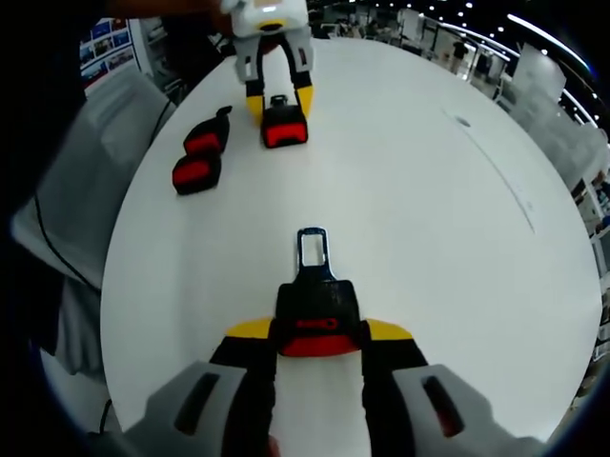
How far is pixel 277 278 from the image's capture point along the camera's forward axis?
0.469 ft

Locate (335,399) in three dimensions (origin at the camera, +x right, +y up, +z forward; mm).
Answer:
(16, -111, 100)

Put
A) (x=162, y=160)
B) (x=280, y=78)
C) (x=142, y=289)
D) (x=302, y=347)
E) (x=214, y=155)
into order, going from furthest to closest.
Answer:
(x=280, y=78)
(x=162, y=160)
(x=214, y=155)
(x=142, y=289)
(x=302, y=347)

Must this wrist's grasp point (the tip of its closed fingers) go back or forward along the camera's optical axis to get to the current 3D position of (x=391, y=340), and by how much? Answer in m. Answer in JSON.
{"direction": "back", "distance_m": 0.044}

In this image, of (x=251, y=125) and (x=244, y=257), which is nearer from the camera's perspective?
(x=244, y=257)

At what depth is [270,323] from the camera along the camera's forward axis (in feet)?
0.32

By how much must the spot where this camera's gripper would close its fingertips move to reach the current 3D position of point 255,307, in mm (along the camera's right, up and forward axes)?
(-44, 9, 7)

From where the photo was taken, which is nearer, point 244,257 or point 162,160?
point 244,257

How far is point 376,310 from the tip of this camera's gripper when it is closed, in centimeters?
4.2

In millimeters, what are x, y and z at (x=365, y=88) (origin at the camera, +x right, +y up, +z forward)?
(108, 292, 318)

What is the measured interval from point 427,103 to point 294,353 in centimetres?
46.7

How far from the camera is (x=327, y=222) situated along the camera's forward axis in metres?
0.17

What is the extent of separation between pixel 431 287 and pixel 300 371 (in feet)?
0.38

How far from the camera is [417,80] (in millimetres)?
393

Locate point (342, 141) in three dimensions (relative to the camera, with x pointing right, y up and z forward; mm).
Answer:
(37, 109, 220)

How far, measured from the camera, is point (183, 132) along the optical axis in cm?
25.6

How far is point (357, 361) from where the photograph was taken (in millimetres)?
113

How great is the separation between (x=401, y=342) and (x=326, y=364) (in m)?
0.06

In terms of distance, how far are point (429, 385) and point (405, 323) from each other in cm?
8.0

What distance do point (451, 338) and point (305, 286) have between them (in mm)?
125

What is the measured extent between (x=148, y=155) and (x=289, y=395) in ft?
1.24

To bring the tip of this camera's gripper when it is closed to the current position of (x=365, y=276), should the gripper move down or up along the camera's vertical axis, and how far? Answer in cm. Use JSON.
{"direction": "up", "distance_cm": 3.0}

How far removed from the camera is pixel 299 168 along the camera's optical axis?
0.20m

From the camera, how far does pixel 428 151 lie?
8.55 inches

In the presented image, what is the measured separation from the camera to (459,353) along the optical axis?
10.7 centimetres

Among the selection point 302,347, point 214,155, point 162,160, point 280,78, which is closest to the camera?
point 302,347

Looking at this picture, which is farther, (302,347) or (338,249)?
(338,249)
